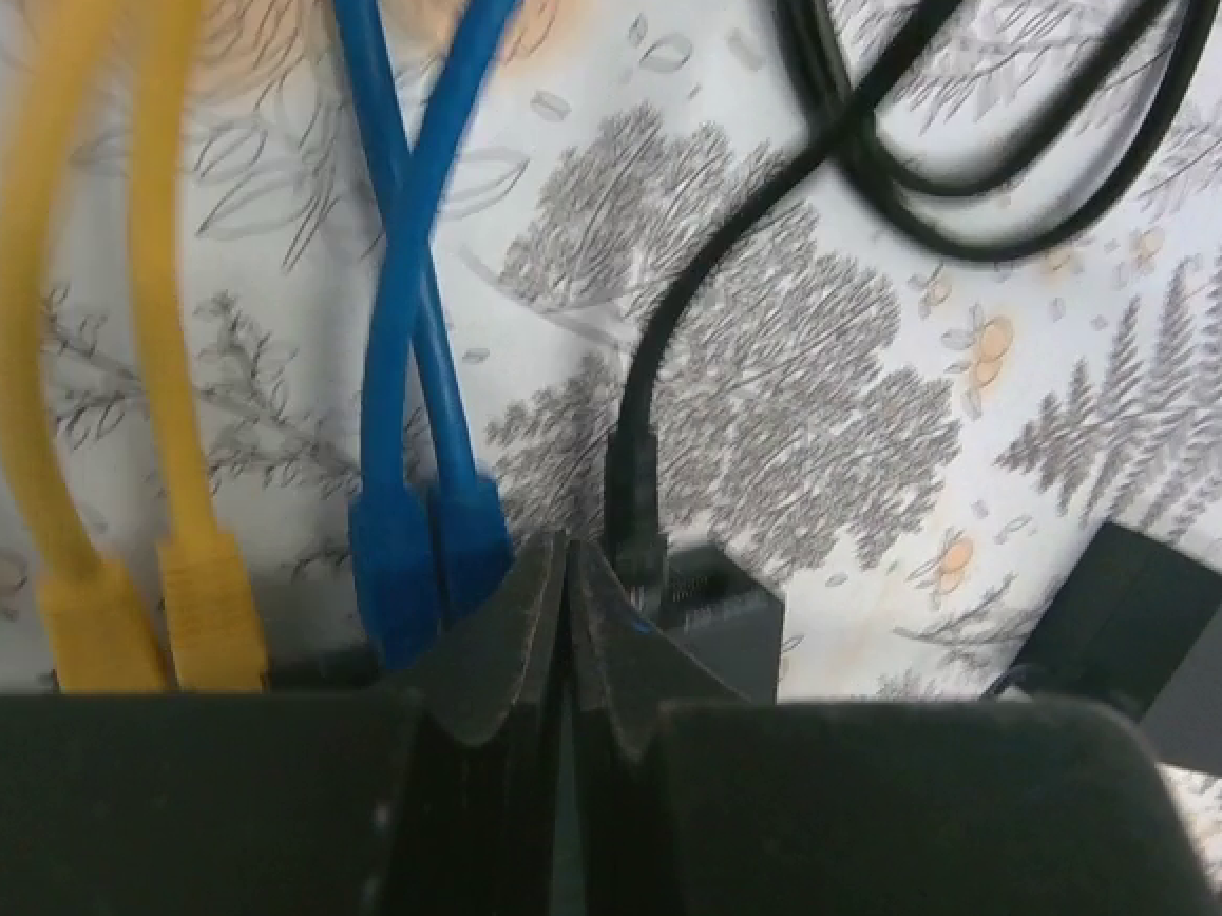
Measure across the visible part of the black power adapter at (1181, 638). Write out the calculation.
Physical size ~ 4.4 cm
Edges: (1136, 721), (1217, 575)
Apparent size = sqrt((1217 - 1136)**2 + (721 - 575)**2) = 167 px
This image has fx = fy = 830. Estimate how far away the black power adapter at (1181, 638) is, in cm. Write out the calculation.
Depth = focal length * physical size / apparent size = 830 * 4.4 / 167 = 21.9 cm
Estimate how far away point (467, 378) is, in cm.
14.2
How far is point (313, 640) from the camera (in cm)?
14.9
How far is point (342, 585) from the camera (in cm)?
14.7
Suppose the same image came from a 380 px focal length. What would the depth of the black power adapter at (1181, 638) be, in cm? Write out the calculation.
Depth = focal length * physical size / apparent size = 380 * 4.4 / 167 = 10.0 cm
